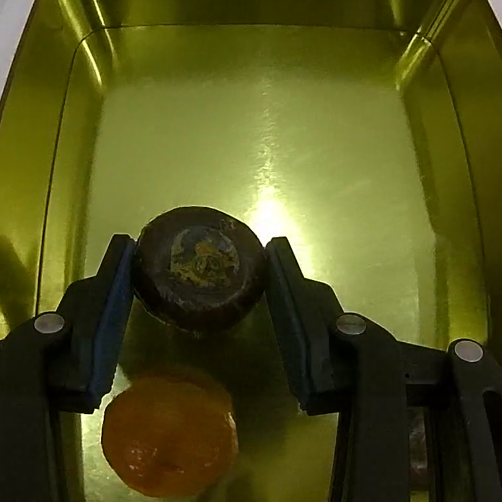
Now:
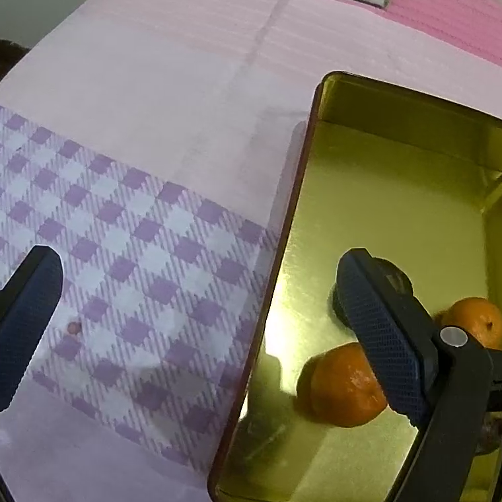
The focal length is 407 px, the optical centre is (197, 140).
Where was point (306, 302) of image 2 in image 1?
hidden
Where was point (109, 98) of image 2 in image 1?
out of view
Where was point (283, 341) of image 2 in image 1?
hidden
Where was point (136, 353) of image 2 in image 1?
out of view
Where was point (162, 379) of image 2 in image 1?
out of view
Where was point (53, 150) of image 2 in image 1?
out of view
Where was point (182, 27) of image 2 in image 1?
out of view
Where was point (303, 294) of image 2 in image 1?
hidden
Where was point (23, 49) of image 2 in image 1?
out of view
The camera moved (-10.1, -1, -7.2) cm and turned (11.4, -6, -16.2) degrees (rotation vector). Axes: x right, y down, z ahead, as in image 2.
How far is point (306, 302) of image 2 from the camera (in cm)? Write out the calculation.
Match in image 1: hidden, so can't triangulate
Depth ~ 19.7 cm
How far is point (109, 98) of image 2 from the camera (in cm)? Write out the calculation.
Match in image 1: out of view, so can't triangulate
Depth ~ 28.2 cm
